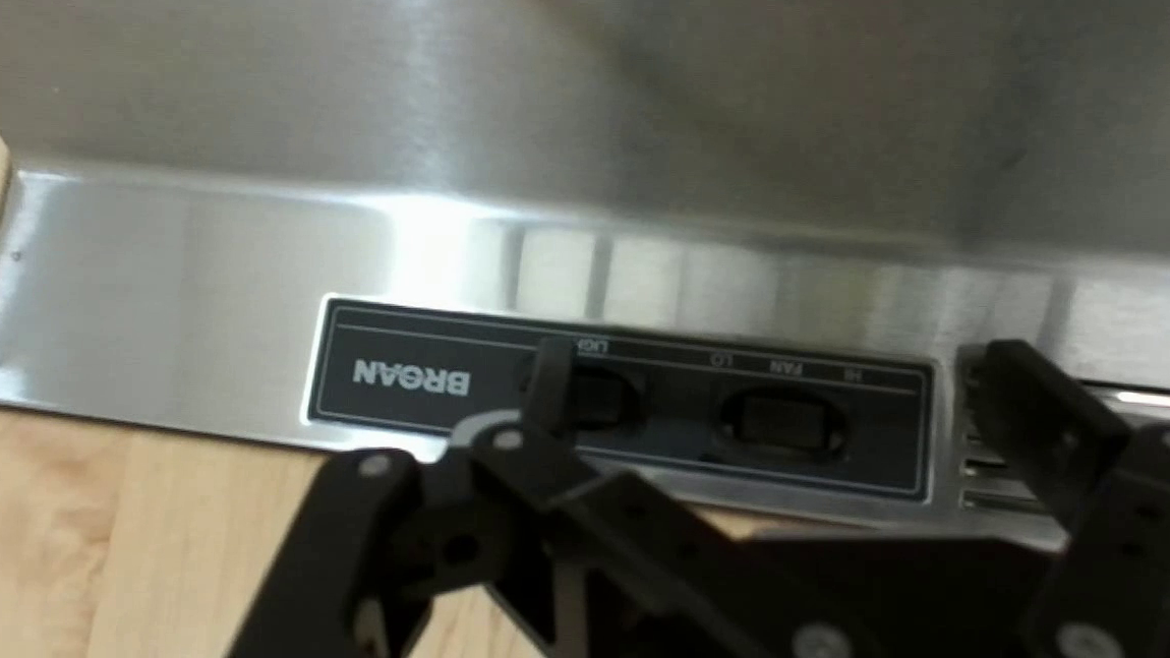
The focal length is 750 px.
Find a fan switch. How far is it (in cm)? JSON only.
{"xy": [784, 424], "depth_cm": 16.1}
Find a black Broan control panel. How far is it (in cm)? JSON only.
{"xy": [870, 433], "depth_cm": 16.3}
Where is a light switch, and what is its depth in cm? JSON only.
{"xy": [601, 399], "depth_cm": 17.0}
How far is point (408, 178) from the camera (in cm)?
17.9
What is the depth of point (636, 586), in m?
0.082
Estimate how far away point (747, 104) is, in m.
0.136
